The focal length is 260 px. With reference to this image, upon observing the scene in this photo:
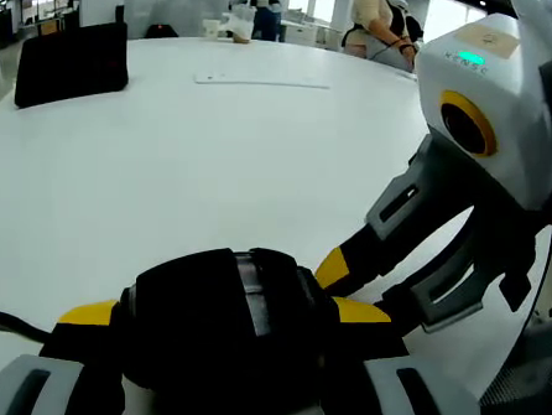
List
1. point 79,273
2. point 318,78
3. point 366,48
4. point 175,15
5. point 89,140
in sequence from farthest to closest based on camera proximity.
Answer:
point 366,48 → point 175,15 → point 318,78 → point 89,140 → point 79,273

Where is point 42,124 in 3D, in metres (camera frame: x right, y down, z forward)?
(-0.331, -0.113, 0.250)

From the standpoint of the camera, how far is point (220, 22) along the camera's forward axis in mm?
776

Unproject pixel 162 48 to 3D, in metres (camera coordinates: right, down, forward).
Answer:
(-0.327, -0.476, 0.627)

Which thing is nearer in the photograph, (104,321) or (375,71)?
(104,321)

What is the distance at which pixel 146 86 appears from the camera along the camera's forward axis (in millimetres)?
389

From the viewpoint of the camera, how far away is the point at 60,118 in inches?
10.63

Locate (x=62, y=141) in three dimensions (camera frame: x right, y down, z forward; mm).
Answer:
(-258, -76, 234)

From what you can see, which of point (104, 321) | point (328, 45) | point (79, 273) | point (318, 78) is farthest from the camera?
point (328, 45)

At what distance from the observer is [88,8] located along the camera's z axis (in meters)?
2.235

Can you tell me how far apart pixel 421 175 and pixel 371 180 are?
0.175 metres

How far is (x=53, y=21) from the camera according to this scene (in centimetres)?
253.2

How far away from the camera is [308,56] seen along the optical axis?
0.835 m

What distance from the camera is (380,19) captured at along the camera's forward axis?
3.565 ft

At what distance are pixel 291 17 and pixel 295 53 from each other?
14.208 ft

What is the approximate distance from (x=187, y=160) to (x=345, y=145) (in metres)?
0.218

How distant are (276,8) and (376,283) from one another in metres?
2.683

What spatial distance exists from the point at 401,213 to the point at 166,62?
607 millimetres

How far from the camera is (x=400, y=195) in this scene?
139 millimetres

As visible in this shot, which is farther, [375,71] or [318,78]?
[375,71]

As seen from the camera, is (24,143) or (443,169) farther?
(24,143)

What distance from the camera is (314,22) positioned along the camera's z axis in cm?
492.4

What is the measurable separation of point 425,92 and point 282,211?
15.8cm
